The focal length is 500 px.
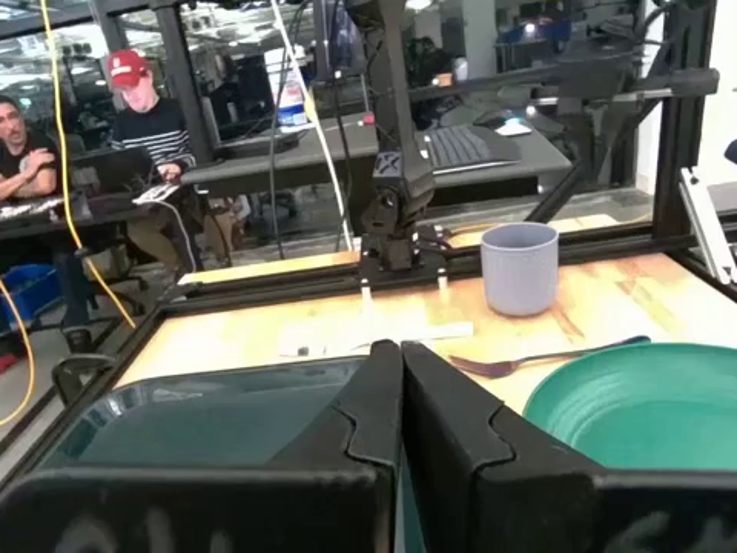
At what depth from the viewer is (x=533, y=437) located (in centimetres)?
6.5

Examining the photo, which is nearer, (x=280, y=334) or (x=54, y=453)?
(x=54, y=453)

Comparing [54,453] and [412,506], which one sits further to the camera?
[54,453]

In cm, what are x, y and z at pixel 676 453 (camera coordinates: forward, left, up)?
(37.9, -22.9, -13.3)

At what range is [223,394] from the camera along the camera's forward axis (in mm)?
529

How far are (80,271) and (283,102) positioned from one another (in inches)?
61.88

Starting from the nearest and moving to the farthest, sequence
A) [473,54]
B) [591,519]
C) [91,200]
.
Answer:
[591,519]
[91,200]
[473,54]

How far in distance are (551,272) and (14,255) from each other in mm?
2650

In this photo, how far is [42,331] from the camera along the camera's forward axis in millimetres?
2870

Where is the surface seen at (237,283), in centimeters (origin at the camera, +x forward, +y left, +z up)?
(79.4, 21.3, -1.1)

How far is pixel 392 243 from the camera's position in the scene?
0.70m

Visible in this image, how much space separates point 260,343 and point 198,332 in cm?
11.4

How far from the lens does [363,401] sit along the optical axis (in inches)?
2.99

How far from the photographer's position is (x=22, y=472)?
422 millimetres

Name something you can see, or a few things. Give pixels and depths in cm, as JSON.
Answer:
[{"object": "tray", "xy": [200, 415], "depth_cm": 50.3}, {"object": "cup", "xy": [519, 268], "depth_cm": 56.9}]

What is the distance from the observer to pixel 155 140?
219.2cm

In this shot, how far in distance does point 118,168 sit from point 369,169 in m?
1.55

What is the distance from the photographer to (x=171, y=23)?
100.6 cm
